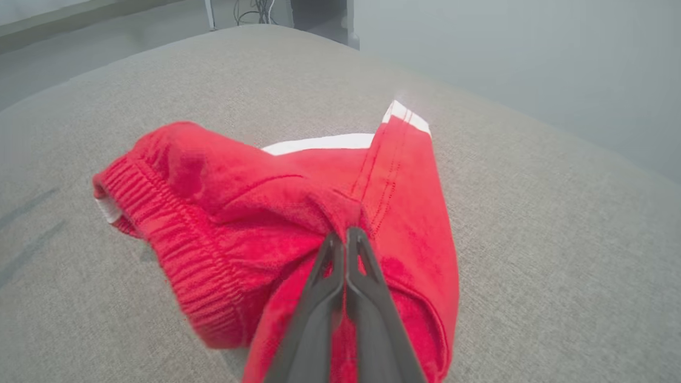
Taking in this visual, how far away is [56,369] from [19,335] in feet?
0.160

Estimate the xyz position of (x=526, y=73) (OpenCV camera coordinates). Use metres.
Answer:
(0.336, -0.213, 0.549)

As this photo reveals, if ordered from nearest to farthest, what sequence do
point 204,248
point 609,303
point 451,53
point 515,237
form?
point 204,248, point 609,303, point 515,237, point 451,53

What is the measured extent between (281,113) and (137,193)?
0.226 meters

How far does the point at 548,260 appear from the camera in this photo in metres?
0.185

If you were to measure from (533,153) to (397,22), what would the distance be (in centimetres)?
56.2

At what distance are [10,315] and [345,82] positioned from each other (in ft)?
1.218

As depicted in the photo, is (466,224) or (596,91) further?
(596,91)

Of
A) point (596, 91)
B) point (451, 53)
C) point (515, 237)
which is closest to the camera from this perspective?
point (515, 237)

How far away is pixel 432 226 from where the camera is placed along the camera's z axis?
189 millimetres

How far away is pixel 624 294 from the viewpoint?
166 millimetres

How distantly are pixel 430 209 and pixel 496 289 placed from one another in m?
0.063

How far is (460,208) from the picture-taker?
0.221 m

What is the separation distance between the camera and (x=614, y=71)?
45.3 centimetres

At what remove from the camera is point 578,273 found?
17.7 cm

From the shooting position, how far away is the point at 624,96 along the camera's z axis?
0.456m

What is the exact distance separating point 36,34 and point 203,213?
6.365 feet

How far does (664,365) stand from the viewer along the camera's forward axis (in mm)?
135

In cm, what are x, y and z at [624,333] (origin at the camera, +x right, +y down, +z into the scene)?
(15.1, 7.5, 14.9)

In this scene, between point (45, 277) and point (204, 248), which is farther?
point (45, 277)

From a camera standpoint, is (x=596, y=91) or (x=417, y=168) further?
(x=596, y=91)

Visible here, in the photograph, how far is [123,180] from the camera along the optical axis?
131mm

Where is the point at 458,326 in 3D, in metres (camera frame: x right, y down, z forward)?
(0.064, 0.074, 0.157)
